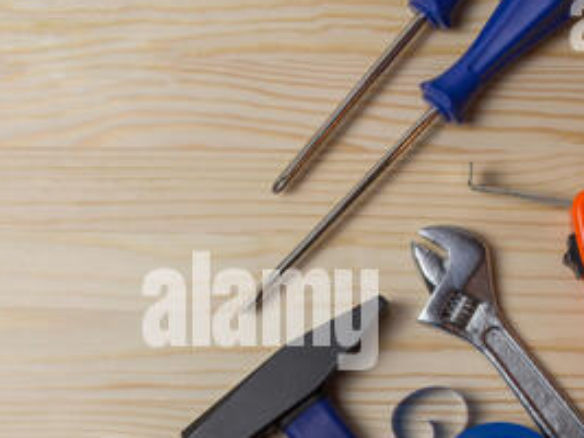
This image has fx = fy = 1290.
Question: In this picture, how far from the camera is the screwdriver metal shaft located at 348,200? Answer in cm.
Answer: Around 57.7 centimeters.

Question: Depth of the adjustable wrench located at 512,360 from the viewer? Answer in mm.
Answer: Around 566 millimeters.

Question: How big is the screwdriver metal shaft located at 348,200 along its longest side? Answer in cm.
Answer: Around 11.8 centimeters.

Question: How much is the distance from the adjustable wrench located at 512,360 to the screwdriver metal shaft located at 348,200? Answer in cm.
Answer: Around 10.1 centimeters.

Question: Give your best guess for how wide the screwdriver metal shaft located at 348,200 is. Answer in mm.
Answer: Around 6 millimeters.

